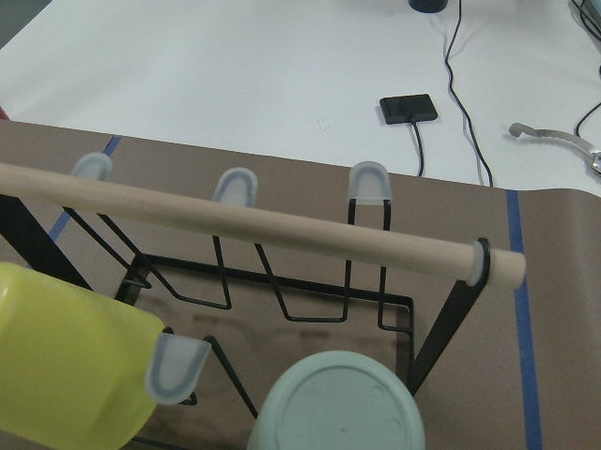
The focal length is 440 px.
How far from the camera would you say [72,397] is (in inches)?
7.21

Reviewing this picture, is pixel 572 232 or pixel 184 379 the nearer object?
pixel 184 379

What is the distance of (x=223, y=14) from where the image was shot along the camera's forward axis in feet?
2.646

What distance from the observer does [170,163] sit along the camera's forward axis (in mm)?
442

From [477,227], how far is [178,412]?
0.930 feet

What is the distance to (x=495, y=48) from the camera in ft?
2.370

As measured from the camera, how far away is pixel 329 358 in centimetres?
16.5

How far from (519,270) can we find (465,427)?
0.584ft

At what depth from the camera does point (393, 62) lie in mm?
706

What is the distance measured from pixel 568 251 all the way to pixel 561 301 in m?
0.050

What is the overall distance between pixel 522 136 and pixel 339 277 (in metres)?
0.400

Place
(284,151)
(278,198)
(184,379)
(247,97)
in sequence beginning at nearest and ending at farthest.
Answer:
(184,379) < (278,198) < (284,151) < (247,97)

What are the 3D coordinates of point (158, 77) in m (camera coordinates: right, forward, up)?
(-0.227, 0.696, 0.239)

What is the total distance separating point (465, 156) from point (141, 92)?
48.8cm

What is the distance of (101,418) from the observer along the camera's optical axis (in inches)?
7.64

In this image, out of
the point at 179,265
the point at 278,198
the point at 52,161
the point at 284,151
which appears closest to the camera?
the point at 179,265

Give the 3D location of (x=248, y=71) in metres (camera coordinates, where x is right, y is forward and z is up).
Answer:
(-0.084, 0.699, 0.250)

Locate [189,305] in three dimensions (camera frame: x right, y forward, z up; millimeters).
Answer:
(-89, 348, -62)

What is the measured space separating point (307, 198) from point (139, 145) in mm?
192

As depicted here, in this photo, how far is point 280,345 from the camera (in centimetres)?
32.6

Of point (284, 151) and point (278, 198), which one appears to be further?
point (284, 151)

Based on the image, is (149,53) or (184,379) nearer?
(184,379)

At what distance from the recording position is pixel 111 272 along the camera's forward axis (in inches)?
14.50
